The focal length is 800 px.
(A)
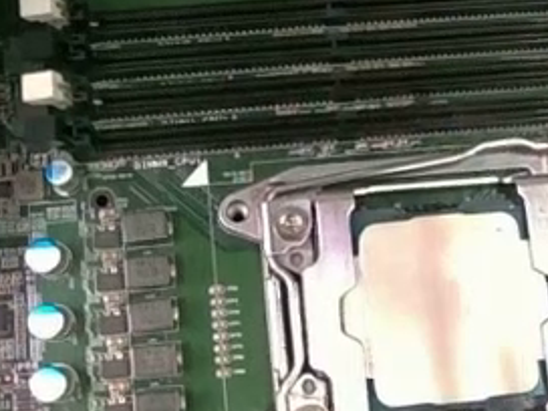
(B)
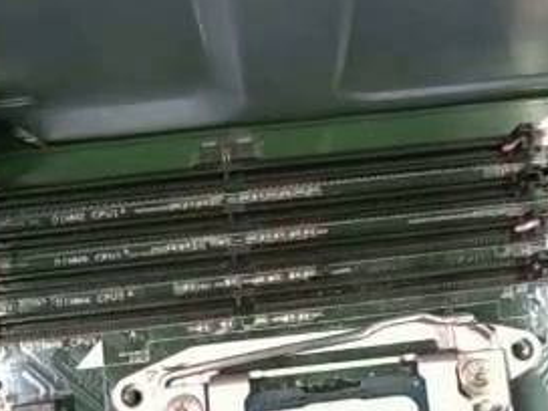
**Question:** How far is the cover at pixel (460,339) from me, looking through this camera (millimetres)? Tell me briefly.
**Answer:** Approximately 188mm.

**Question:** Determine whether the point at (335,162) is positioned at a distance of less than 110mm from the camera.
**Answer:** No

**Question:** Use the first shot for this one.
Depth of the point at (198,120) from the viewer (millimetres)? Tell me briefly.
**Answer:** Maybe 197mm.

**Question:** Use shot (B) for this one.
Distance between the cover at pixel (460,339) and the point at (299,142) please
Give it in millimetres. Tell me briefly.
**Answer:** approx 62mm

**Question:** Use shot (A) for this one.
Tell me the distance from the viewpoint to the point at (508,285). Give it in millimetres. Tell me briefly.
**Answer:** Looks like 184mm.

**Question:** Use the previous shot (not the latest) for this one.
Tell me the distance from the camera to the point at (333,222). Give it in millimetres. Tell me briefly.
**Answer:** That's 188mm.

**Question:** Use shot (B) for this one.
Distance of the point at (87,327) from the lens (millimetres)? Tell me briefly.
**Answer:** Around 193mm.

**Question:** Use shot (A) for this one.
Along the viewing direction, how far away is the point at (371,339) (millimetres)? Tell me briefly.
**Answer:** I'd say 182mm.

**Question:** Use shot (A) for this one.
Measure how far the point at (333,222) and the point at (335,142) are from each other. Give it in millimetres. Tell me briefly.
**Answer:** It's about 22mm.

